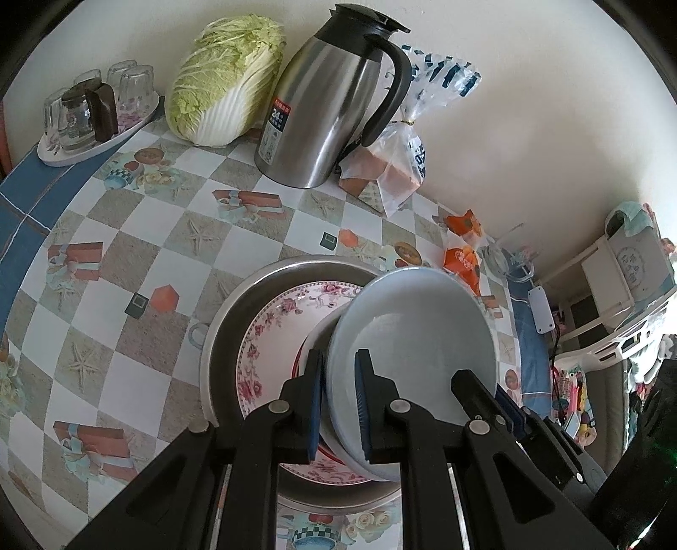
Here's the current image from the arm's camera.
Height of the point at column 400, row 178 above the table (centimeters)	8.1
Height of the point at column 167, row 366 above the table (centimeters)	0.0
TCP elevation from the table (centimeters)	12.9
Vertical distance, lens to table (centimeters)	25.0
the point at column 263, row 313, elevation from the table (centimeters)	5.4
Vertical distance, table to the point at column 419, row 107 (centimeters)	17.7
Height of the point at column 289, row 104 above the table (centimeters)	11.6
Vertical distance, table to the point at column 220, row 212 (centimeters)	0.0
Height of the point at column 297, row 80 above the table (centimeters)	14.9
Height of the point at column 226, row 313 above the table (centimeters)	5.4
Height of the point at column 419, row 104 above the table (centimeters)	18.1
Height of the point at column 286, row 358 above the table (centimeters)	2.4
